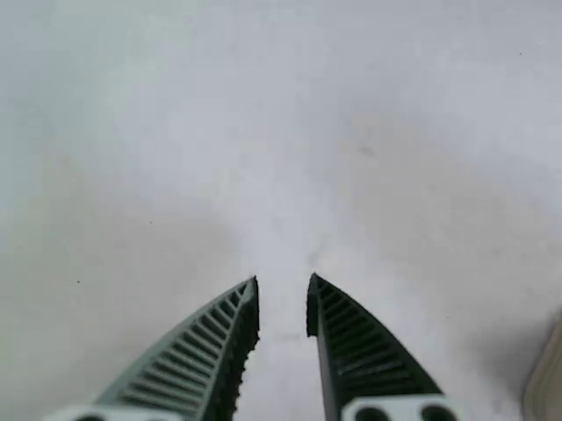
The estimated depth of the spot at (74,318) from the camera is 17.3 centimetres.
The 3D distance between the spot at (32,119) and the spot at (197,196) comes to 8.3 centimetres.
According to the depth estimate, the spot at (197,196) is 18.6 centimetres from the camera.
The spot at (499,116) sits 20.8 centimetres from the camera.
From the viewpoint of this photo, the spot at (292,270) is 18.5 centimetres away.
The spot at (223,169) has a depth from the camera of 18.9 centimetres.
